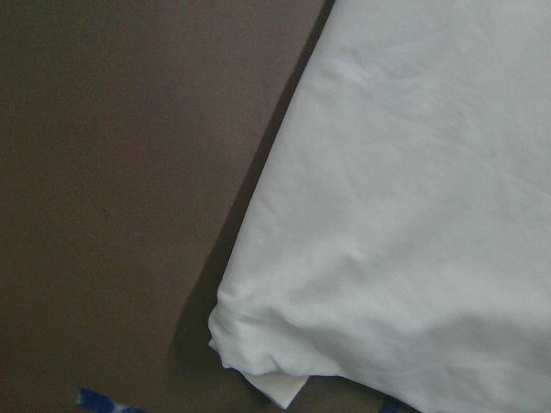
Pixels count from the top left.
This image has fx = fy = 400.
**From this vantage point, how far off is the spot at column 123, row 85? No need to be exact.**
22 cm.

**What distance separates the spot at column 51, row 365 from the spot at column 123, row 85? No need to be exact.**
16 cm.

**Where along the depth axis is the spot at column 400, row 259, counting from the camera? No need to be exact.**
24 cm.

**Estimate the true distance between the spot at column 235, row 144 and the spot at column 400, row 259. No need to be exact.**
12 cm.

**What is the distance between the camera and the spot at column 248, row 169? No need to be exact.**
23 cm.

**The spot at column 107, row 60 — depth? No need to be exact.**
22 cm.

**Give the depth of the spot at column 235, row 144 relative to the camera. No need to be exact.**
23 cm.

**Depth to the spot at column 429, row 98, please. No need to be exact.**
24 cm.

